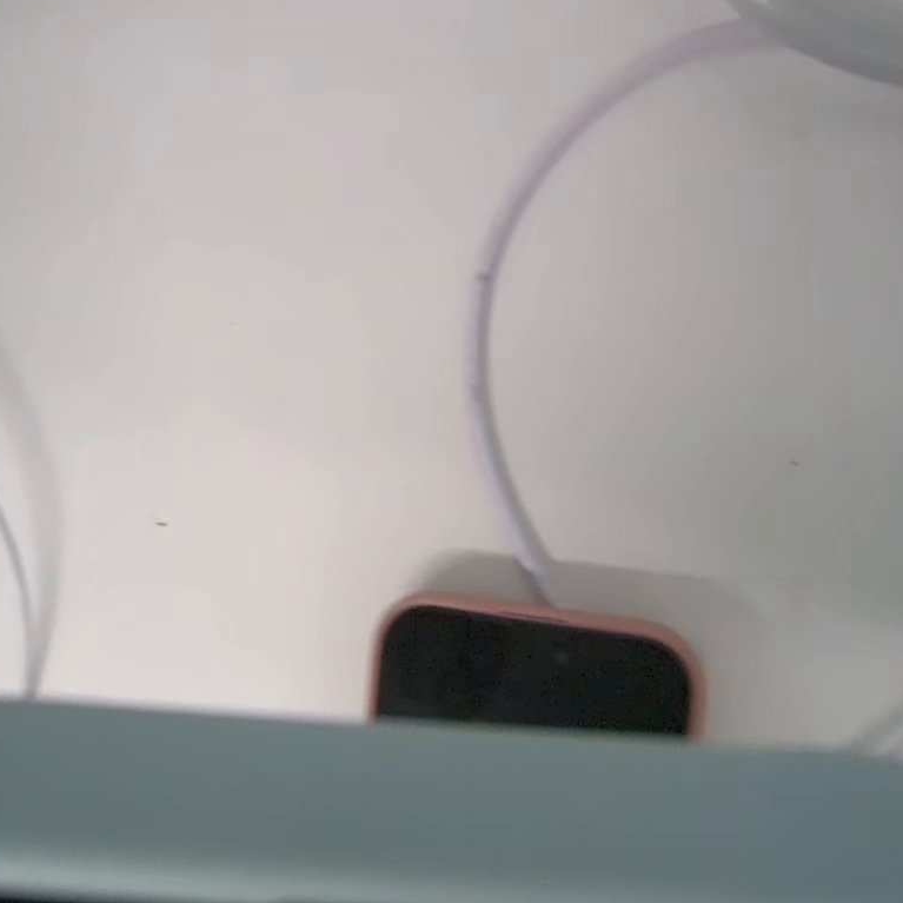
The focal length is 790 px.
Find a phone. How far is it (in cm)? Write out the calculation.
Pixel: (473, 659)
Opposite edges: (378, 654), (699, 674)
Span in pixels = √((699 − 378)² + (674 − 654)²) = 322 px
Actual span ≈ 7.1 cm
Distance from the camera = focal length × actual span / span in pixels = 790 × 7.1 / 322 = 17.4 cm
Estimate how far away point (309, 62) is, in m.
0.204
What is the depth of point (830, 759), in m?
0.048
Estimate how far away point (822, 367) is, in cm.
16.8
